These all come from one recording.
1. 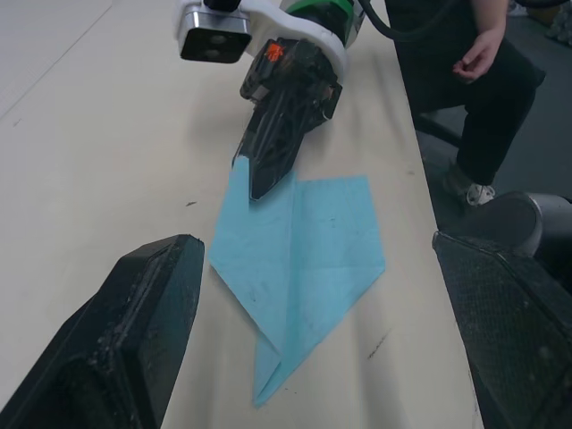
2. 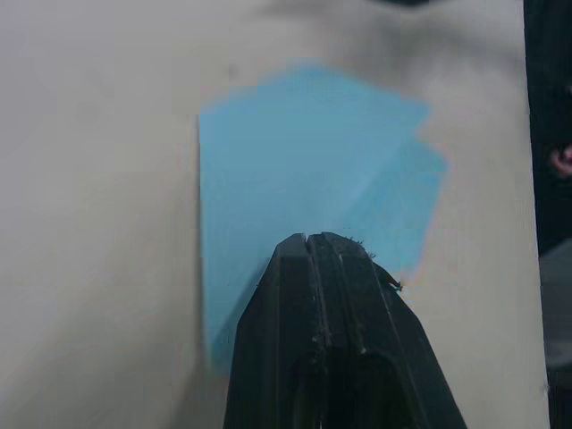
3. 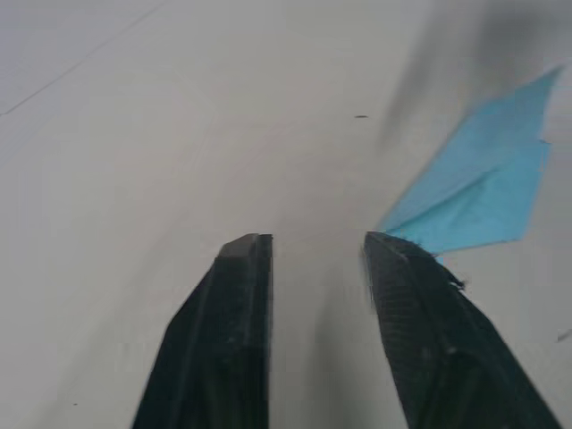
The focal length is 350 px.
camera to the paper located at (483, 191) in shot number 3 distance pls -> 18.6 cm
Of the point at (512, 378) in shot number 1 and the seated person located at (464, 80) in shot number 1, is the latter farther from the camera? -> Yes
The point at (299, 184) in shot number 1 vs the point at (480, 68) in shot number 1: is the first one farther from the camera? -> No
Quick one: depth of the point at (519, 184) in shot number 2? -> 17.6 cm
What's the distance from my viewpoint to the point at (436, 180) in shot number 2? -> 15.6 cm
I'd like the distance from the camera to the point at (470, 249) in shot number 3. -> 16.8 cm
